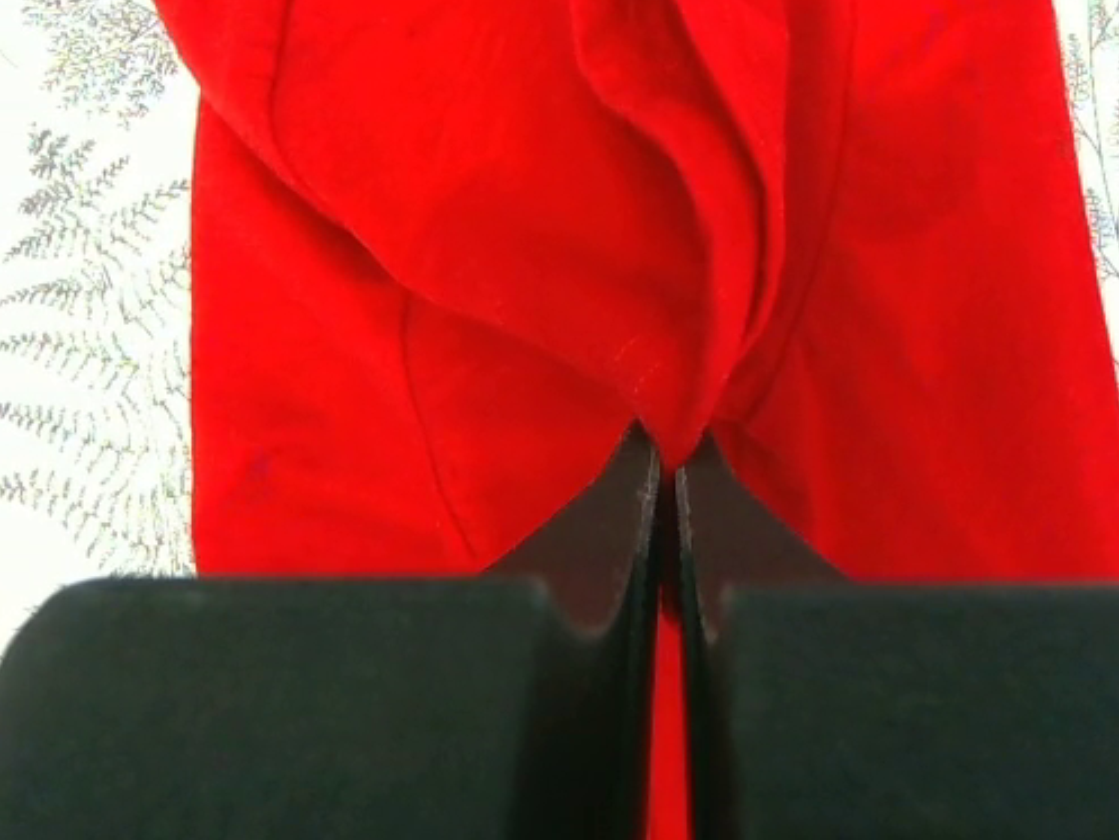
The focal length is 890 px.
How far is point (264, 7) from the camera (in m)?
0.217
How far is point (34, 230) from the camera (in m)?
0.247
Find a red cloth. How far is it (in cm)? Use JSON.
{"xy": [550, 104], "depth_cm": 20.6}
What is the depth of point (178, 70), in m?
0.245
